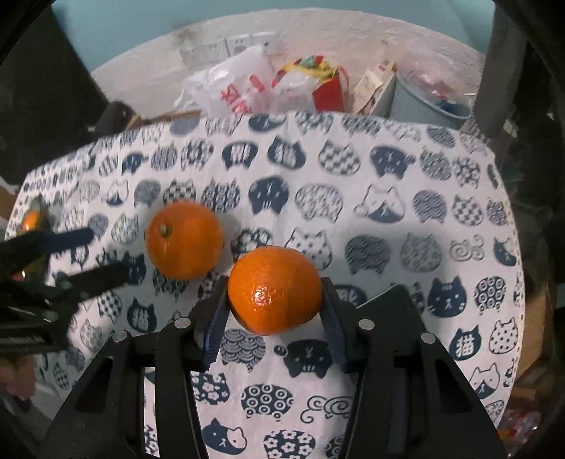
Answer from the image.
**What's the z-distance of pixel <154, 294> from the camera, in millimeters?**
182mm

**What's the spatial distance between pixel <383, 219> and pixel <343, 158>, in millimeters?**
69mm

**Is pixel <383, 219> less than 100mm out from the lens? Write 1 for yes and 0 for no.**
0

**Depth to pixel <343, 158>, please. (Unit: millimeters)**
193mm

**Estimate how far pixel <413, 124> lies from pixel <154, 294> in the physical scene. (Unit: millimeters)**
328mm

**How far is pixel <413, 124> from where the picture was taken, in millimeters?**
188mm

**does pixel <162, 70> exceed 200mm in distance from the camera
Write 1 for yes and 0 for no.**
1

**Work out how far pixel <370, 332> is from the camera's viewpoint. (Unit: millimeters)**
69mm

